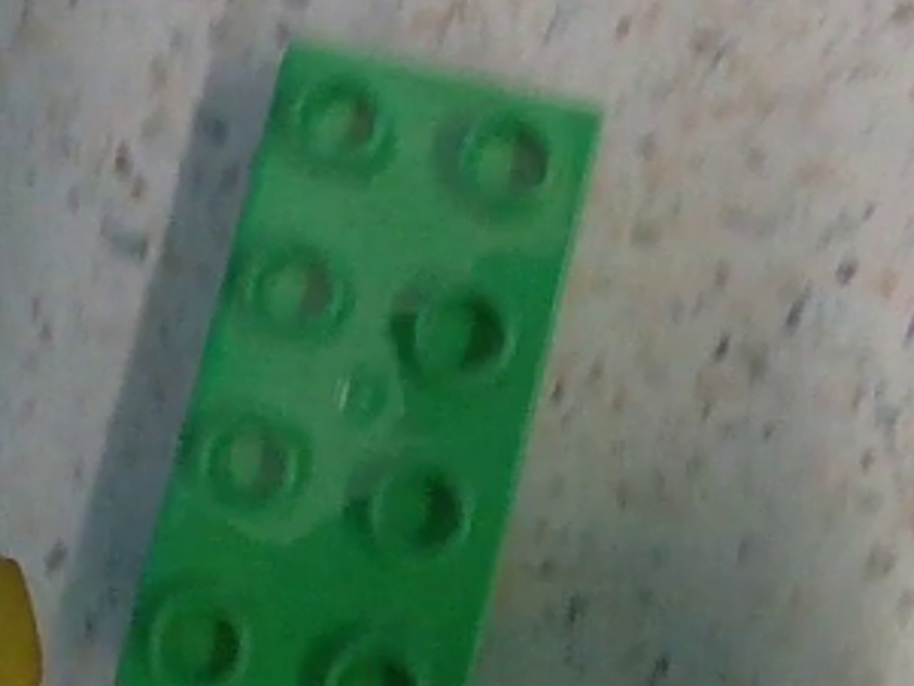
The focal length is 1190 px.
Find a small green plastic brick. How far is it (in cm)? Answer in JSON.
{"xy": [311, 605], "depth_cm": 10.6}
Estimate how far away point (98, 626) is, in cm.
12.6
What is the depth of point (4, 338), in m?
0.131
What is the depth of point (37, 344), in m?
0.131
